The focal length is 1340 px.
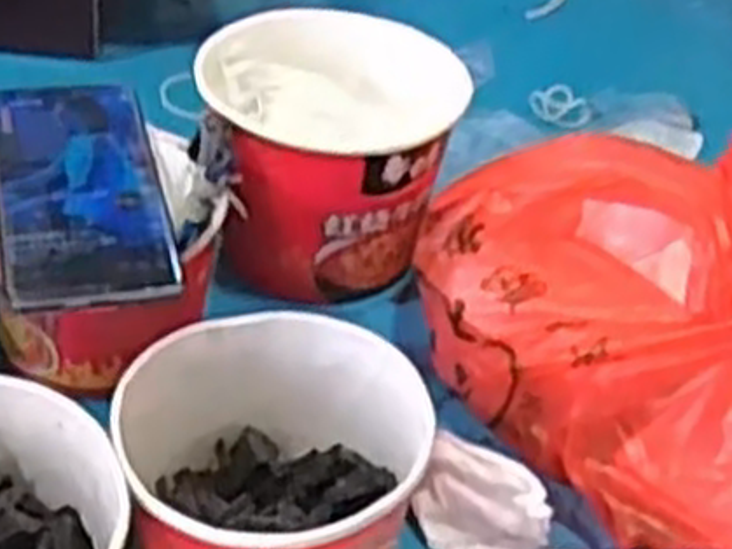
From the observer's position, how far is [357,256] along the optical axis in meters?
0.662

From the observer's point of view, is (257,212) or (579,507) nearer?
(579,507)

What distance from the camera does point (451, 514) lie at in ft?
1.831

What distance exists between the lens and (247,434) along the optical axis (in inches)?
21.80

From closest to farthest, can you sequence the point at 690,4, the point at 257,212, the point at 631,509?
the point at 631,509 < the point at 257,212 < the point at 690,4

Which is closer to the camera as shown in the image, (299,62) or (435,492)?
(435,492)

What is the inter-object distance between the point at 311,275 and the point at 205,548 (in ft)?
0.741

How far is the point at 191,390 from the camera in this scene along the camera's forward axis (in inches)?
20.96

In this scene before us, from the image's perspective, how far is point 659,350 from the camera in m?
0.537

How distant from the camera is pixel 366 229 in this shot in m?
0.649

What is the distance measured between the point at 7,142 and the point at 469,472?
0.837 ft

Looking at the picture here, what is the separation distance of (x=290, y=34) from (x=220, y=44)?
36 mm

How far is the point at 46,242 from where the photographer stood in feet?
1.807

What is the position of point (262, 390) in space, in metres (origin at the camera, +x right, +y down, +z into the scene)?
(-0.043, 0.049, 0.560)

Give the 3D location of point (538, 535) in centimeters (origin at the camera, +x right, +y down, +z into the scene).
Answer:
(7.0, 10.6, 54.9)

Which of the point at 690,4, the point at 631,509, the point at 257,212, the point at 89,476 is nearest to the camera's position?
the point at 89,476

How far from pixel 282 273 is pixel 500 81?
26.8cm

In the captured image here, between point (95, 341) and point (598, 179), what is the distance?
0.763 feet

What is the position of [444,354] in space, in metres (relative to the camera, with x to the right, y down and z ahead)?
(0.036, 0.036, 0.614)

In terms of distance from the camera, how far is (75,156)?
602mm

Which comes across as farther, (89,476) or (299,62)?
(299,62)

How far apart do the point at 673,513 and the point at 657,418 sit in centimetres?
3.9

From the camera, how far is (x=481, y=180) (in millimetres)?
678
